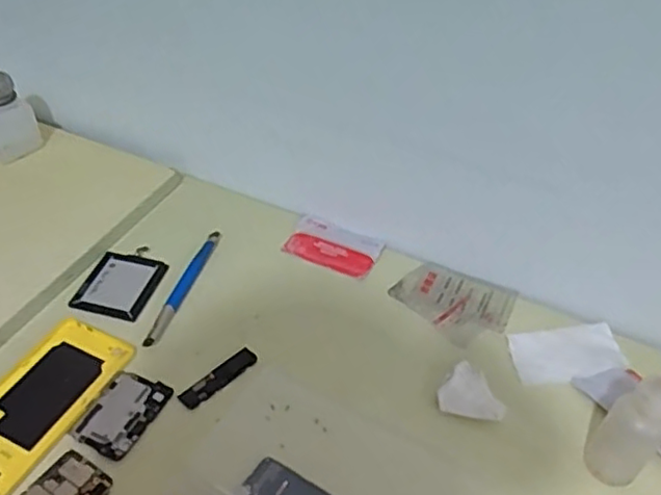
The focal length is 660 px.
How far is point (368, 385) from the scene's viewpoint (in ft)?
1.657

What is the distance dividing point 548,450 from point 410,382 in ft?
0.358

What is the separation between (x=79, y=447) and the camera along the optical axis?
18.26 inches

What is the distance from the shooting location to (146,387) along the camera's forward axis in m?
0.499

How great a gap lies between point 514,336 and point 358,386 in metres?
0.140

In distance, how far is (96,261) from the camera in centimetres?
58.1

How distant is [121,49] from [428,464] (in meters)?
0.782

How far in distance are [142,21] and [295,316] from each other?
538mm

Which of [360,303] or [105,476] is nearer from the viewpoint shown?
[105,476]

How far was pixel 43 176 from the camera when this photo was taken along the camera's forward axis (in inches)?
29.10

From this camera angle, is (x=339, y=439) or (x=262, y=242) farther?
(x=262, y=242)

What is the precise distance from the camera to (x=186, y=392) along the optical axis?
1.630ft

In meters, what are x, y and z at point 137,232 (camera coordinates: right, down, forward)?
(-0.180, -0.014, 0.613)

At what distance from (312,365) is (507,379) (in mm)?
153

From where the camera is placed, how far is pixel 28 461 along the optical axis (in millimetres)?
457

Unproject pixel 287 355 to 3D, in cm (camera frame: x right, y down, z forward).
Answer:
(-3.4, 8.6, 52.6)

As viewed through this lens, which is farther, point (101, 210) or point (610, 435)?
point (101, 210)

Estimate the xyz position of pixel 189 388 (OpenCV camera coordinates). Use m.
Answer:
(-0.107, 0.107, 0.500)

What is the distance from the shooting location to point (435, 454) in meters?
0.461

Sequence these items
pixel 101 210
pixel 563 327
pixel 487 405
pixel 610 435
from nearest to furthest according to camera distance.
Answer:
pixel 610 435, pixel 487 405, pixel 563 327, pixel 101 210

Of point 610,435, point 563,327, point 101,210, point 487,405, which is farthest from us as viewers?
point 101,210

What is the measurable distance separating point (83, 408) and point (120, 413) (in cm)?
2.8

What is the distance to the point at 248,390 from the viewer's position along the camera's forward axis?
498 millimetres
